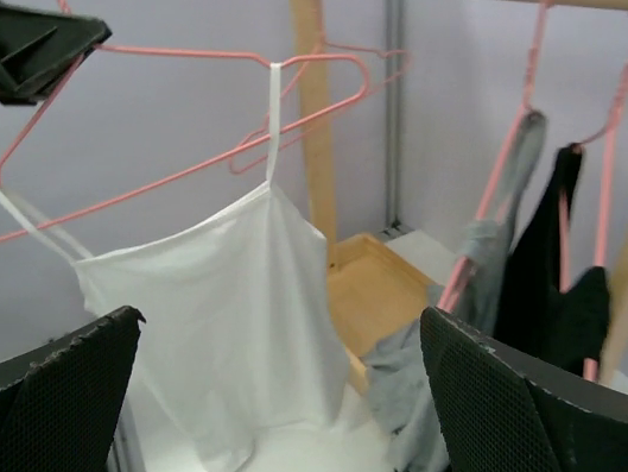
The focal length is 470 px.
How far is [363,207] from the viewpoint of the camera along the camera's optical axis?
110.7cm

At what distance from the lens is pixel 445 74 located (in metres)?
0.85

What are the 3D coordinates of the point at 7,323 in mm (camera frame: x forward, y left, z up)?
(822, 569, -163)

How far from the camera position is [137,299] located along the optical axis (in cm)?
46.0

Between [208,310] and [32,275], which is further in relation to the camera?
[32,275]

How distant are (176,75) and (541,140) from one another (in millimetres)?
557

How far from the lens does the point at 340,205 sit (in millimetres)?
1069

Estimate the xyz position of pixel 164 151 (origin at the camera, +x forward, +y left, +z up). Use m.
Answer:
(0.811, 0.264, 0.148)

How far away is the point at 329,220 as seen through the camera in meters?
0.89

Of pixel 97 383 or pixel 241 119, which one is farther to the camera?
pixel 241 119

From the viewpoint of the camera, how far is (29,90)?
13.71 inches

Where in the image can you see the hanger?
(147, 189)

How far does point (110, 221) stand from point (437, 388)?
2.638 ft

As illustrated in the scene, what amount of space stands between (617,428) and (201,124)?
0.82 m

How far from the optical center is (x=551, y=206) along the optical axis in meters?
0.49

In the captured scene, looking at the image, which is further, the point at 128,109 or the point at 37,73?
the point at 128,109

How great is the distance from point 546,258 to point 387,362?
0.33 meters

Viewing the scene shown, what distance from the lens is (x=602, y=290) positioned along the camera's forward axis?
276 mm
